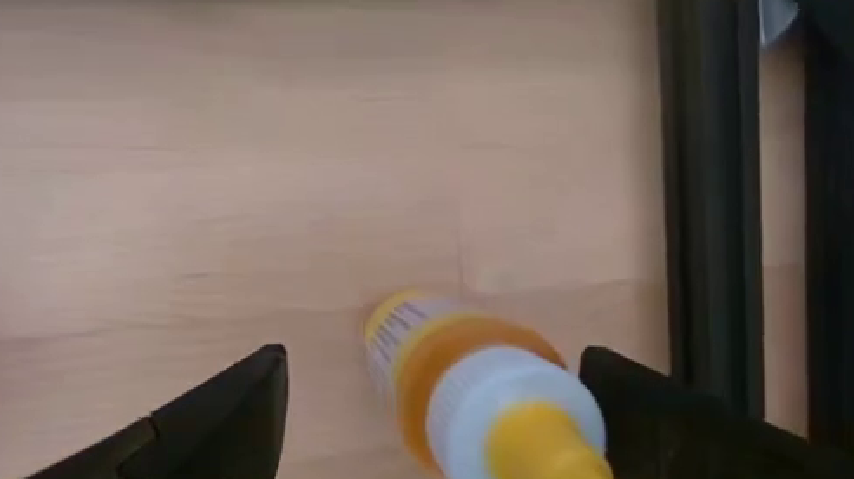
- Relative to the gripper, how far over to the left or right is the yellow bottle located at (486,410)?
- 0.2 in right.
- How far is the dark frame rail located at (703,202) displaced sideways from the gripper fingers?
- 3.6 in right.
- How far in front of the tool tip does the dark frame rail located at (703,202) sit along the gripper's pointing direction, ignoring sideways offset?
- Around 3.3 in.
